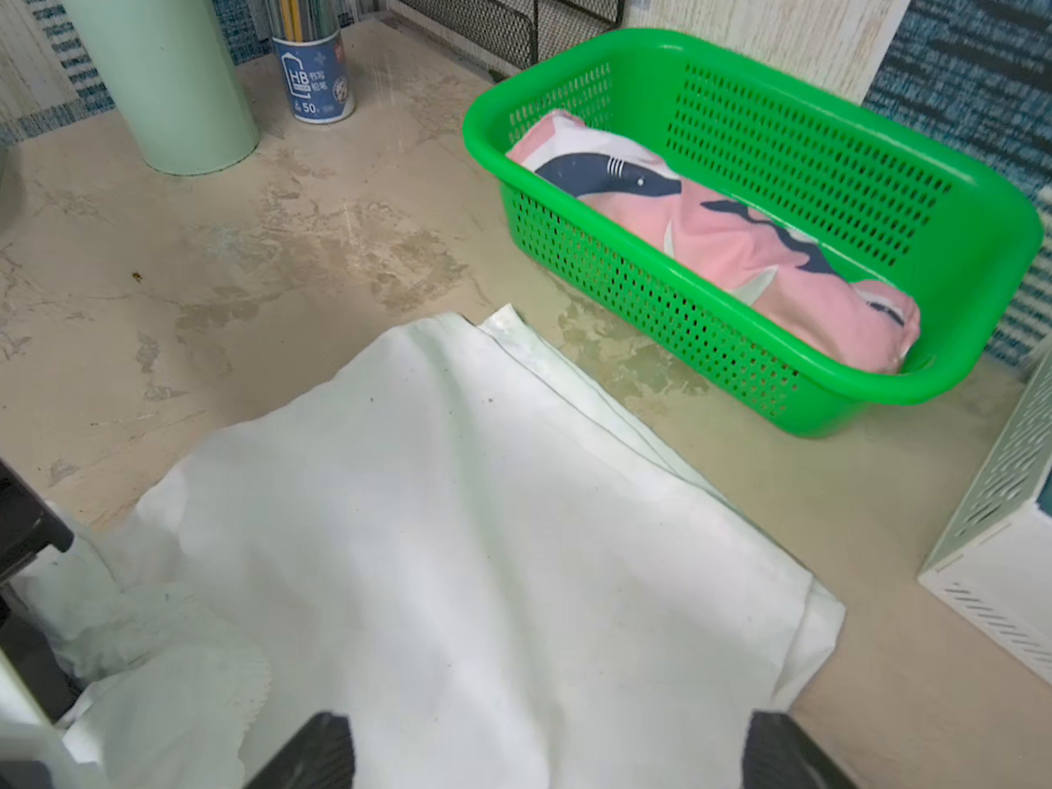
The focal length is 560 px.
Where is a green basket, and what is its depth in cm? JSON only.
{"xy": [912, 216], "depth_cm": 44.8}
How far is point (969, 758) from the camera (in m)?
0.29
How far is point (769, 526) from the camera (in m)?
0.36
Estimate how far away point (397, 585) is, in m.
0.32
